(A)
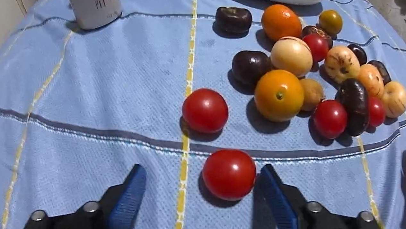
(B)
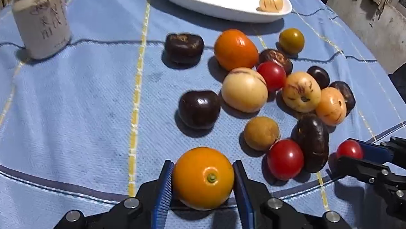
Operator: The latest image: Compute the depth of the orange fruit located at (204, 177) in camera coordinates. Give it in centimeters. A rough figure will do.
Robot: 10 cm.
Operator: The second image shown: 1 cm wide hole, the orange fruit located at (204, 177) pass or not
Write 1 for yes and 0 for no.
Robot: 0
